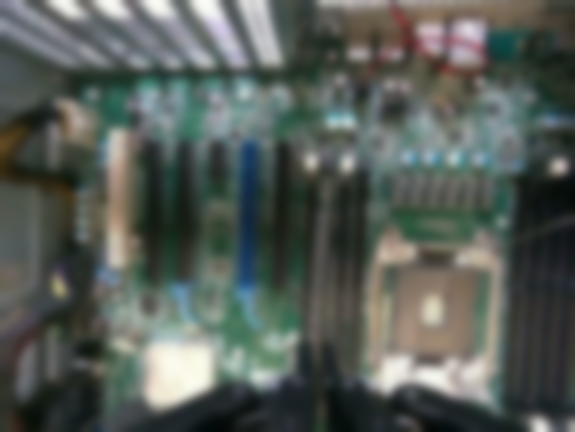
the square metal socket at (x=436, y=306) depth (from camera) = 0.218 m
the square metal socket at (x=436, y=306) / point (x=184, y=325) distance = 0.161 m
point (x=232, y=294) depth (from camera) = 0.230 m
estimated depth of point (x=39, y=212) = 0.210 m
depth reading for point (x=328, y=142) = 0.220 m
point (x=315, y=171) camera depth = 0.206 m
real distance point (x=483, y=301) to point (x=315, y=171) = 0.130 m
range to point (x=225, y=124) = 0.225 m
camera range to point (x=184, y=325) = 0.232 m
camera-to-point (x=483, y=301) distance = 0.215 m
